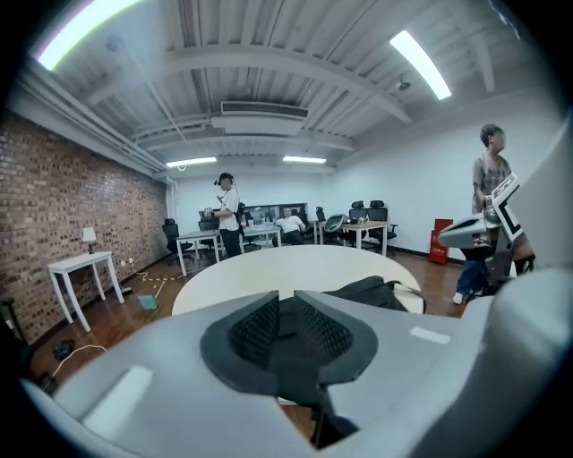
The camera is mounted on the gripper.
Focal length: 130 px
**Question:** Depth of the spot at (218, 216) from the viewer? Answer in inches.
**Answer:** 64.8

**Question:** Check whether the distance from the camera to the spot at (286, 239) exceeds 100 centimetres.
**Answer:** Yes

